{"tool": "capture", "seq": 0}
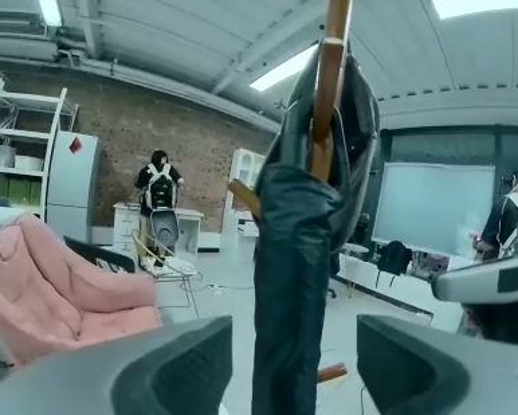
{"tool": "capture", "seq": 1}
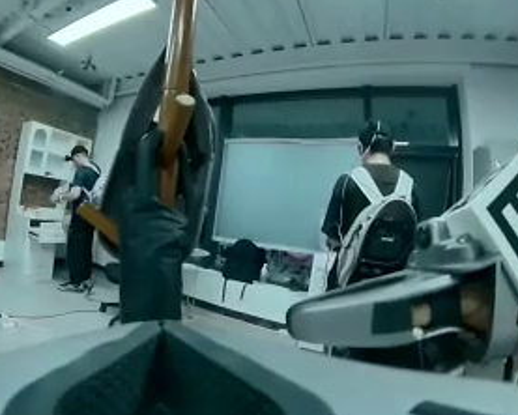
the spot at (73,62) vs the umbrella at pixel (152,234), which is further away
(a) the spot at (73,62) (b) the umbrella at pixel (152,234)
(a)
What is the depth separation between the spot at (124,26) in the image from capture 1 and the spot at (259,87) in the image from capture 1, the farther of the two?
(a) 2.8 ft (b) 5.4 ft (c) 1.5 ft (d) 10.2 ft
(a)
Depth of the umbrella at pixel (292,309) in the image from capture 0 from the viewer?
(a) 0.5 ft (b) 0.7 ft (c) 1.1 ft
(a)
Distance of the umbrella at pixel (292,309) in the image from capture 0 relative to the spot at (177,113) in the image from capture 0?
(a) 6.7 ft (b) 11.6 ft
(b)
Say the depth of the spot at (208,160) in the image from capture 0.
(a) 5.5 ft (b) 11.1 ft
(b)
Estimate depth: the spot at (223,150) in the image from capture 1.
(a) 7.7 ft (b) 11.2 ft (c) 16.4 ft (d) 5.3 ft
(b)
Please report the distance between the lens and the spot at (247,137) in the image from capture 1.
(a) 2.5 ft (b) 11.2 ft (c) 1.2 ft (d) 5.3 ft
(b)
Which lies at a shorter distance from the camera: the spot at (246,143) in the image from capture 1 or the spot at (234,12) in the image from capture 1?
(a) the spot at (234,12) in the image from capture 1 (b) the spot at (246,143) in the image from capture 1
(a)
